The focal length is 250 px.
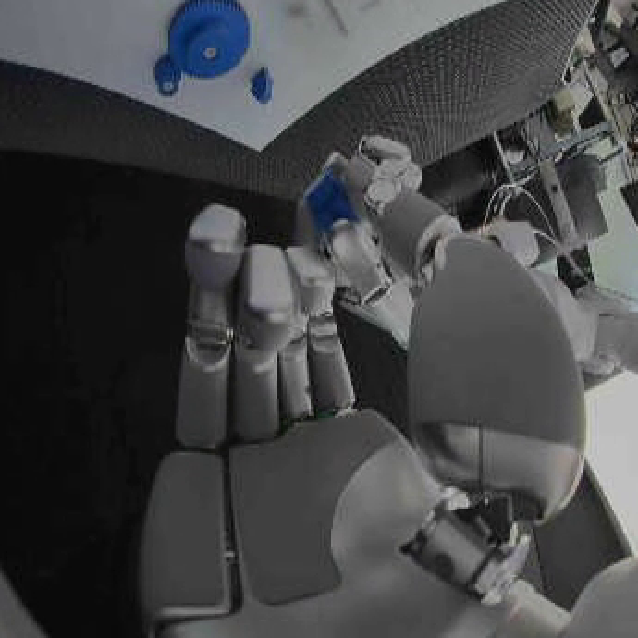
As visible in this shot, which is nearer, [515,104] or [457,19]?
[457,19]

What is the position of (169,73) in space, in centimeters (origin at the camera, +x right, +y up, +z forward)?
(-11.8, 13.7, 13.0)

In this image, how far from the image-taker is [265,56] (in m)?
0.165

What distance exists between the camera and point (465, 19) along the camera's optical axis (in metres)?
0.149

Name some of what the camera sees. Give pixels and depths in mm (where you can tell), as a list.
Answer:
- round blue gear (204, 32): 111 mm
- blue block (328, 202)

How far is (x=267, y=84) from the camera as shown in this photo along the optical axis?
0.177 metres

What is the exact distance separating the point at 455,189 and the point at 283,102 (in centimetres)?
125.0

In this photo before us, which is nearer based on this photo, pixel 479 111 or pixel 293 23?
pixel 293 23

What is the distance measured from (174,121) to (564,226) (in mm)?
1424

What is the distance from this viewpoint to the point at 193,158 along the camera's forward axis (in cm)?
26.1

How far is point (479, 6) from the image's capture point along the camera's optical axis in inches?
5.13

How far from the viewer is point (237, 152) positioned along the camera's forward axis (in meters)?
0.288

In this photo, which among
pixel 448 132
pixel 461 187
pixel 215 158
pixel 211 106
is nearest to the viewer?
pixel 211 106

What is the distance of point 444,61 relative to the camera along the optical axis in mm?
213

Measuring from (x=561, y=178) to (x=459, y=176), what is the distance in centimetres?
54.6

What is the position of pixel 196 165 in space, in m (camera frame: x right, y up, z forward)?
(-0.163, 0.151, 0.278)

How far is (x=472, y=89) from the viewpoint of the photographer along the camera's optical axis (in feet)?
0.904

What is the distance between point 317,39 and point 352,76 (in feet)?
0.234
